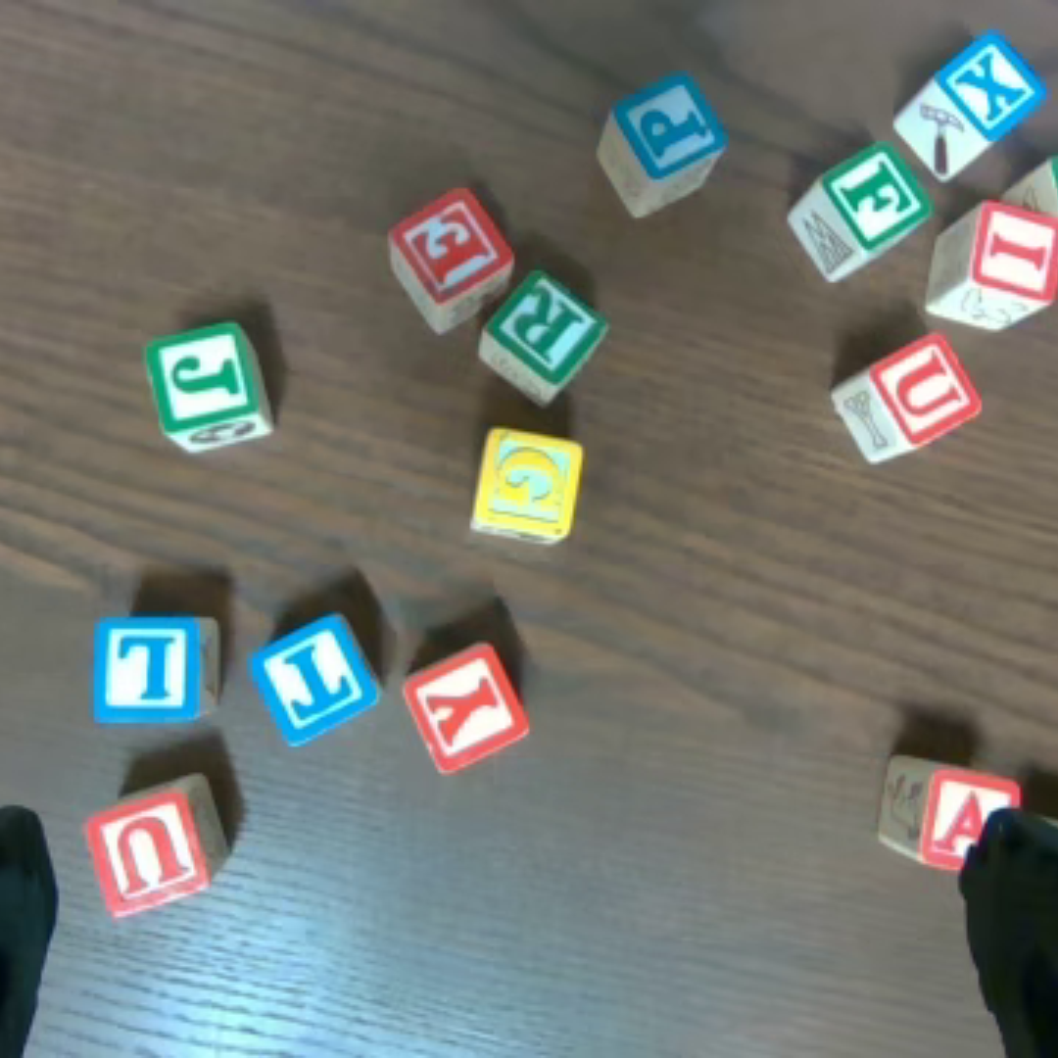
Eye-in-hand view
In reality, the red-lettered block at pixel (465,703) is 3.1 centimeters wide.
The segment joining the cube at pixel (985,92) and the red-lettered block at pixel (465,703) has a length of 26.7 centimeters.
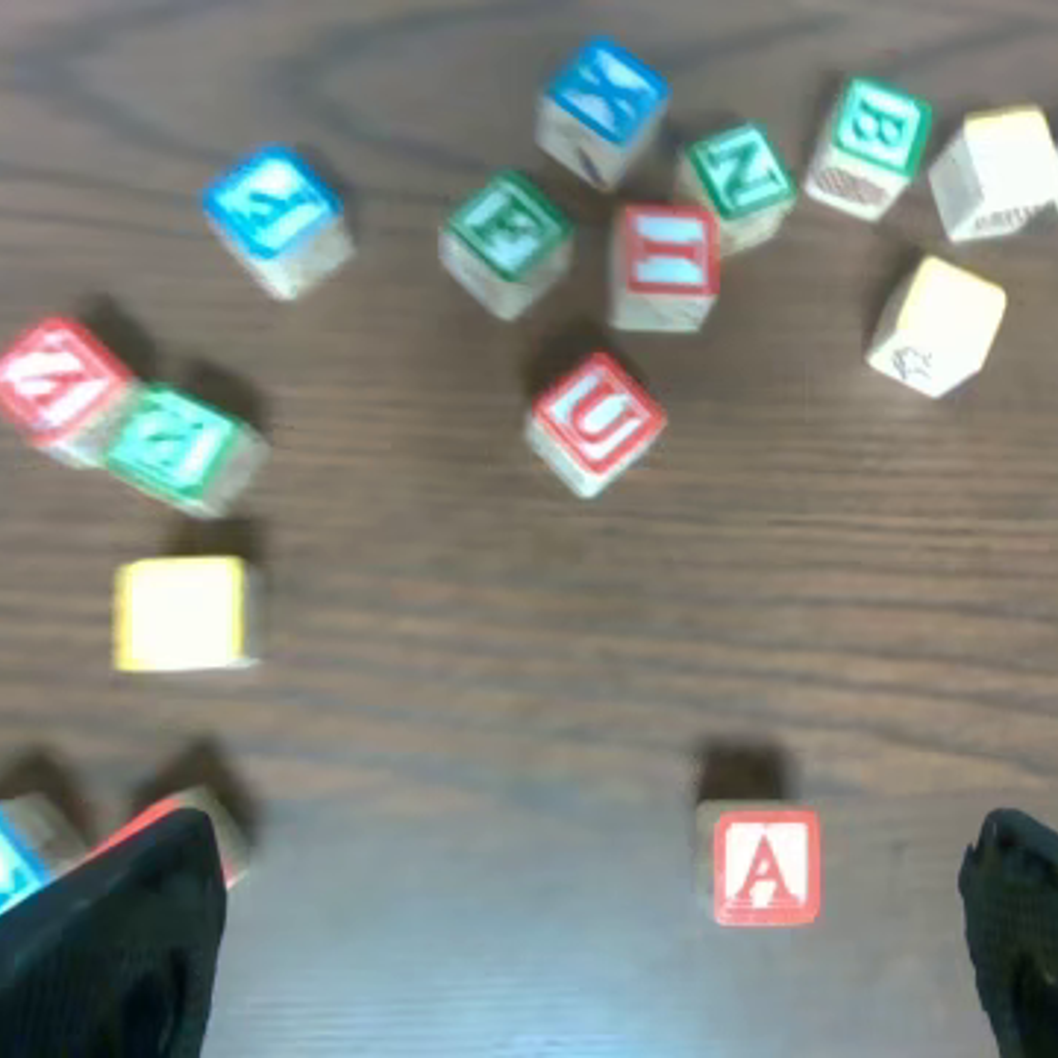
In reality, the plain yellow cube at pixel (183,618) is 3.4 centimeters wide.
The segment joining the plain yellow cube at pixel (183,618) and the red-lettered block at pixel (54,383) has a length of 7.9 centimeters.
